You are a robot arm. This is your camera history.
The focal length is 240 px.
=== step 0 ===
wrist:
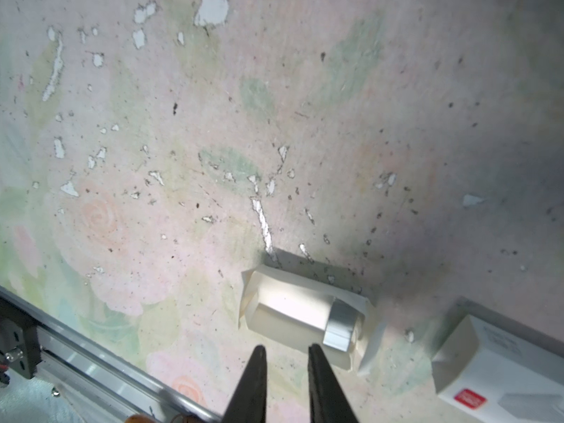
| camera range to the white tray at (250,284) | 12.4 centimeters. |
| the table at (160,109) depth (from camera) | 12.5 centimeters. |
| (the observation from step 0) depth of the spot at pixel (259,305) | 13.0 centimeters. |
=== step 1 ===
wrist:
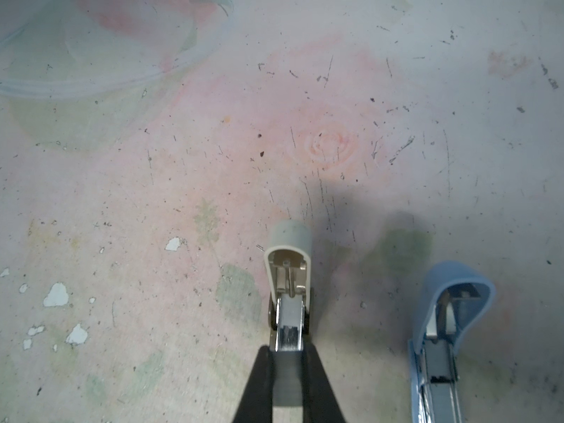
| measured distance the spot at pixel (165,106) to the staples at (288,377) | 22.2 centimeters. |
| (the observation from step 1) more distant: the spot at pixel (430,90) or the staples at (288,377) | The spot at pixel (430,90). |
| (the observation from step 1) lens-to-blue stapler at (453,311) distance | 13.1 centimeters. |
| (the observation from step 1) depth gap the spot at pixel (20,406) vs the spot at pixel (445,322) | 4.0 centimeters. |
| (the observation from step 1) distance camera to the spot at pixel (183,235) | 18.6 centimeters. |
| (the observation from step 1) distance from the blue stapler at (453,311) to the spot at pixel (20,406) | 30.2 centimeters. |
